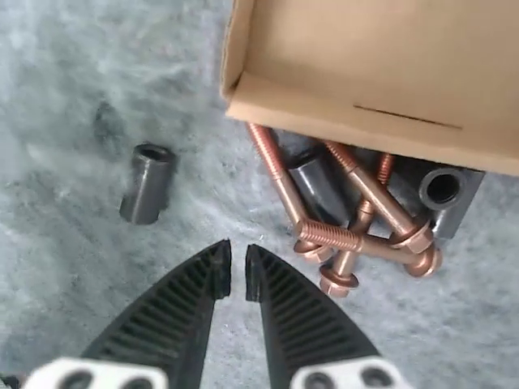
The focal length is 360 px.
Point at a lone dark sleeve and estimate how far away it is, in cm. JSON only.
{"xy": [145, 181], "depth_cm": 17.4}
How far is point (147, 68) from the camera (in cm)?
16.8
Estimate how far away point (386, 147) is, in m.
0.13
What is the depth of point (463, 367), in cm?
21.0
